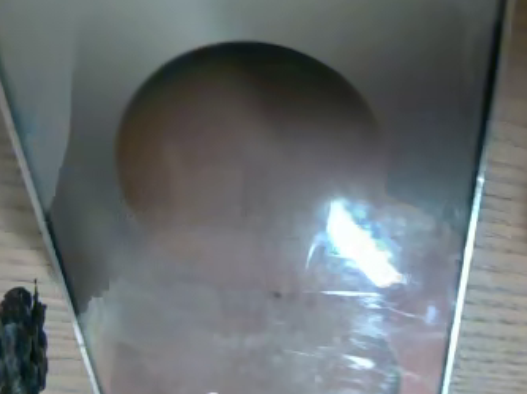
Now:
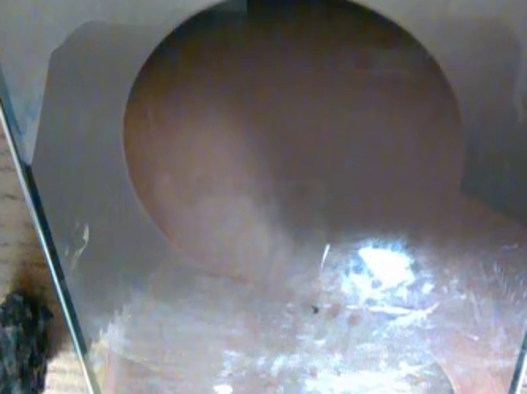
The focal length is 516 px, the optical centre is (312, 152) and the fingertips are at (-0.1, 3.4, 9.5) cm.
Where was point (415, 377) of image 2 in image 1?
[364, 350]
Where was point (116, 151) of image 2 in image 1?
[109, 167]
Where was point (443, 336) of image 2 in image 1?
[384, 314]
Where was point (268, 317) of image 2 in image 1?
[238, 303]
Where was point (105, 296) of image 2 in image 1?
[102, 288]
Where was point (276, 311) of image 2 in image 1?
[245, 298]
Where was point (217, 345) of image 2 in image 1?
[197, 329]
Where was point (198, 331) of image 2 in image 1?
[181, 317]
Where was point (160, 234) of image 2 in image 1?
[148, 236]
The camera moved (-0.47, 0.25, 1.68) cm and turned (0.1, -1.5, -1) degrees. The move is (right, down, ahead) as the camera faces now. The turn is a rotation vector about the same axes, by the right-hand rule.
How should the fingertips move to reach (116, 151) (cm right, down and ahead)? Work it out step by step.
Same point in image 1: (109, 167)
Lens distortion: small
With the camera's turn undone = (109, 167) rotated by (-0.1, 1.5, 1) degrees = (124, 164)
Shift in y = 164 - 151 = 13 px
Pixels from centre = 164 - 152 = 12 px
Depth = (focal length * move down - pixels from centre * move ahead) / shift = (516 * 0.25 - 12 * 1.68) / 13 = (129 - 20.16) / 13 = 108.84 / 13 = 8.4 cm
Right of the camera = (x - centre x) * depth / focal length = (116 - 312) * 8.4 / 516 = -3.2 cm
Down from the camera = (y - centre y) * depth / focal length = (151 - 152) * 8.4 / 516 = 0.0 cm
Offset = (right, down, depth) - fingertips = (-3.2, 0.0, 8.4) - (-0.1, 3.4, 9.5) = (-3.1, -3.4, -1.1) cm
Between the fingers? no
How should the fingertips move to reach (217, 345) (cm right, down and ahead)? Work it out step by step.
Same point in image 1: (197, 329)
Lens distortion: small
With the camera's turn undone = (197, 329) rotated by (-0.1, 1.5, 1) degrees = (208, 327)
Shift in y = 327 - 345 = -18 px
Pixels from centre = 327 - 152 = 175 px
Depth = (focal length * move down - pixels from centre * move ahead) / shift = (516 * 0.25 - 175 * 1.68) / (-18) = (129 - 294) / (-18) = -165 / (-18) = 9.2 cm
Right of the camera = (x - centre x) * depth / focal length = (217 - 312) * 9.2 / 516 = -1.7 cm
Down from the camera = (y - centre y) * depth / focal length = (345 - 152) * 9.2 / 516 = 3.4 cm
Offset = (right, down, depth) - fingertips = (-1.7, 3.4, 9.2) - (-0.1, 3.4, 9.5) = (-1.6, 0.0, -0.3) cm
Between the fingers? yes
